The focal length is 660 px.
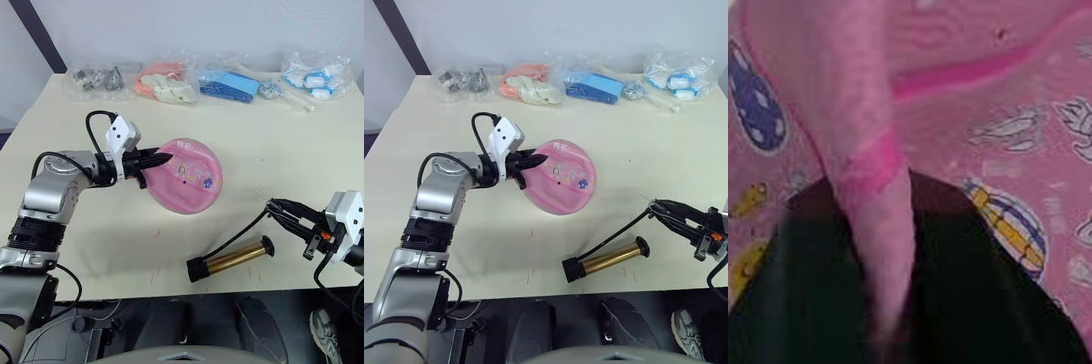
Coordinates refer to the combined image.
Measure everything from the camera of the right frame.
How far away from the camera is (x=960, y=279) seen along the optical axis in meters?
0.066

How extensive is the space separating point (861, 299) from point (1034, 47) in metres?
0.083

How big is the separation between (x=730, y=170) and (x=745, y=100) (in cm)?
1.3

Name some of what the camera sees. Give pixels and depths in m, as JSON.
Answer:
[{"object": "ball", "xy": [875, 182], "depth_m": 0.070}]

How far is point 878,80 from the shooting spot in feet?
0.250

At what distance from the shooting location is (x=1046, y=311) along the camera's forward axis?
0.068m

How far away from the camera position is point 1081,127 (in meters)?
0.145

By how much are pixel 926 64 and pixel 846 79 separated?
0.037 metres

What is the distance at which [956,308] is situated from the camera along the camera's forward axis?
0.210 feet

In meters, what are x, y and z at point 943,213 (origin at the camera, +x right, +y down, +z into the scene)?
(0.003, 0.003, 0.073)

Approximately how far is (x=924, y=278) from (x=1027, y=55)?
0.251 ft

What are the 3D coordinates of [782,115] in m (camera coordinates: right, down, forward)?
(-0.020, -0.010, 0.102)

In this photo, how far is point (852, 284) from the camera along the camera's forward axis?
6.3 centimetres

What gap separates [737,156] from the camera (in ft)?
0.375

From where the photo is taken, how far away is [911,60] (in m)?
0.106
